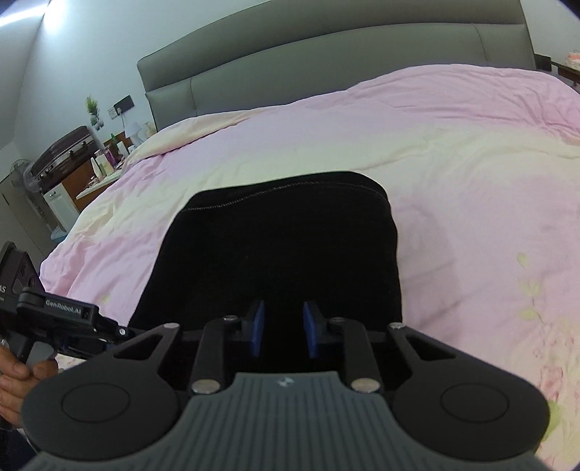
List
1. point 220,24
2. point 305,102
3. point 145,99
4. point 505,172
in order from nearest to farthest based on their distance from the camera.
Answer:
point 505,172, point 305,102, point 220,24, point 145,99

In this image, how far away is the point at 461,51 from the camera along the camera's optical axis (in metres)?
0.652

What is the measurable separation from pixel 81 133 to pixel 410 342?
7.240 ft

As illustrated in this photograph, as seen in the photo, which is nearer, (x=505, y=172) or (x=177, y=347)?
(x=177, y=347)

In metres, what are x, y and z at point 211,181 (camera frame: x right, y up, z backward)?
(-0.156, 0.128, -0.531)

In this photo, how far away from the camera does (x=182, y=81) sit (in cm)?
107.5

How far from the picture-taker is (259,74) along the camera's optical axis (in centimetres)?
94.8

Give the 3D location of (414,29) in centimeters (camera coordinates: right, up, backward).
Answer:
(46.8, 79.7, -68.7)

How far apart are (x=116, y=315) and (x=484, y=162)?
58.5 centimetres

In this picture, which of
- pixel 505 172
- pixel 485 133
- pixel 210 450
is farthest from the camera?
pixel 485 133

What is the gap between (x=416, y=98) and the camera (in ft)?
1.781

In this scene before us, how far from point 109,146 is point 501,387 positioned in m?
2.097

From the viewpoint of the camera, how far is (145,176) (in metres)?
0.744

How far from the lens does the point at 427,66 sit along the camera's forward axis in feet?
1.851

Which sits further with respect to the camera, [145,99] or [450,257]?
[145,99]

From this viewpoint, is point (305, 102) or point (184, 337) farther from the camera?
point (305, 102)

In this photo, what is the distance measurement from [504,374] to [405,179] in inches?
13.46

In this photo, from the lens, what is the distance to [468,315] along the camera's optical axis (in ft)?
0.612

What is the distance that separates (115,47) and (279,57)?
113.8 centimetres

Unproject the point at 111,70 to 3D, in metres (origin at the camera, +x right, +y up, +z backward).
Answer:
(-1.117, 1.106, -1.186)

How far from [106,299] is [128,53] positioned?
62.69 inches

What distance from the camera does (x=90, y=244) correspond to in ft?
1.687

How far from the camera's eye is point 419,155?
38.5cm
